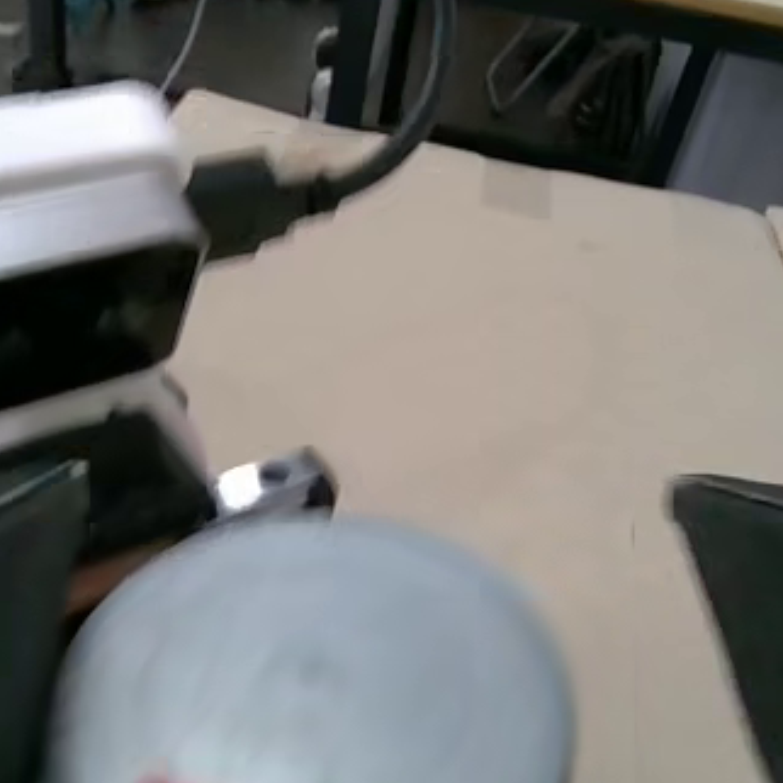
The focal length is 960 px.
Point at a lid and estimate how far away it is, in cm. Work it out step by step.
Position in the image: (312, 701)
Endpoints: (60, 671), (571, 773)
Span in the image = sqrt((571 - 60)**2 + (773 - 671)**2) = 521 px
True span ~ 4.6 cm
Depth = focal length * true span / span in the image = 960 * 4.6 / 521 = 8.5 cm
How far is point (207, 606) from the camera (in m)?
0.089
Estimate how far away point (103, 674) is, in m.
0.085
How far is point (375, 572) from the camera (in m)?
0.093
